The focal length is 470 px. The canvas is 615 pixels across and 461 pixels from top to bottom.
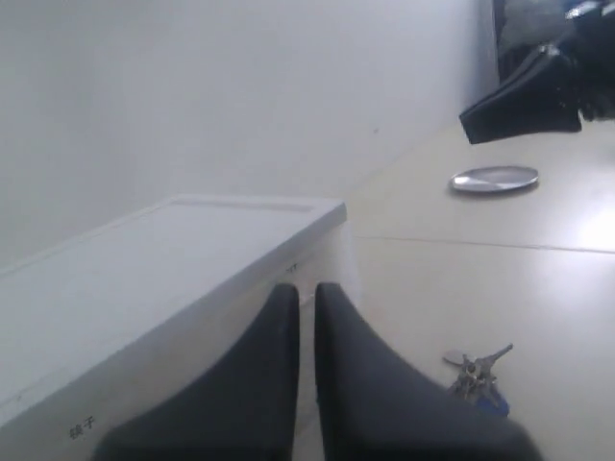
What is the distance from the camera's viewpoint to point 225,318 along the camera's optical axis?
0.328 m

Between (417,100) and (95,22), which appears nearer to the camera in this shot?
(95,22)

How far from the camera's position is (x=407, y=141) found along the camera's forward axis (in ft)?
4.967

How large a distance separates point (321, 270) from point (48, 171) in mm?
409

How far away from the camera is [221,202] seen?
1.678ft

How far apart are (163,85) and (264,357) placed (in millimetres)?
731

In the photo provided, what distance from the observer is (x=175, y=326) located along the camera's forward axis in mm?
295

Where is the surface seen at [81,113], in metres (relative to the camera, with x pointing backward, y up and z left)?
(-0.641, 0.128, 0.302)

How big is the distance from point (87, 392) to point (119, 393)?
2.0 centimetres

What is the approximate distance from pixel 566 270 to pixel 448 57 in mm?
1244

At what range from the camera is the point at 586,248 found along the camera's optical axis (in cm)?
73.9

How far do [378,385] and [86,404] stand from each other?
0.238 metres

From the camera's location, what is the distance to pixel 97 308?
324 mm

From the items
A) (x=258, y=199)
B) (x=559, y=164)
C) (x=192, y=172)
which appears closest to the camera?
(x=258, y=199)

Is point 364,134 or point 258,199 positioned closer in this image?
point 258,199

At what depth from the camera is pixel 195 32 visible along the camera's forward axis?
0.783m

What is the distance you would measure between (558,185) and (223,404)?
3.597 feet

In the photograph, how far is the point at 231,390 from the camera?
2.65 inches

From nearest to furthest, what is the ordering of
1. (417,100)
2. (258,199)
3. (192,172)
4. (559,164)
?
1. (258,199)
2. (192,172)
3. (559,164)
4. (417,100)

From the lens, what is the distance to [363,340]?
8.3 cm

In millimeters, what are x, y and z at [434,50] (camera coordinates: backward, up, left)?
(-1637, 546, -444)

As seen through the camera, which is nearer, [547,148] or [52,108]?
[52,108]

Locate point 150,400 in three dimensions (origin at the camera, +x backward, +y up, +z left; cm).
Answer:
(-28.7, -11.5, 9.3)
